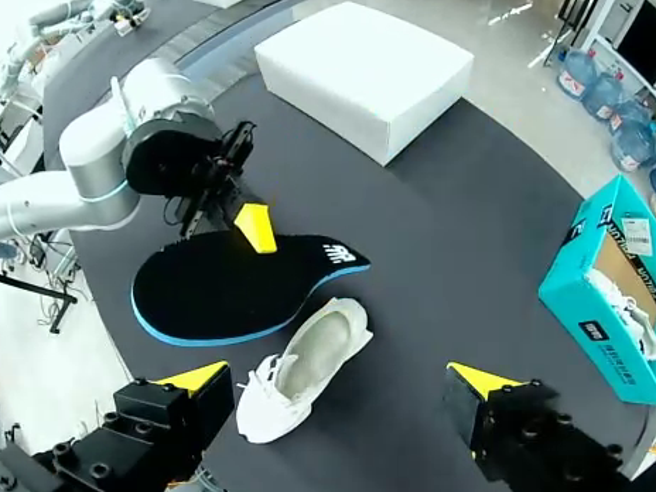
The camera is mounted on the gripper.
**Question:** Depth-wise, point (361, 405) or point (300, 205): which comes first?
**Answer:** It looks like point (361, 405) is nearer.

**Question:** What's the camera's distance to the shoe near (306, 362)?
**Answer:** 38.5 centimeters.

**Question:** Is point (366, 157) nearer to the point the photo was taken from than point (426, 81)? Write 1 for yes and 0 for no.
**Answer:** 0

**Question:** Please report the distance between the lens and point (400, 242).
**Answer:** Approximately 51.9 centimeters.

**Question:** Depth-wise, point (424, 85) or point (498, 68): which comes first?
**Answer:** It looks like point (424, 85) is nearer.

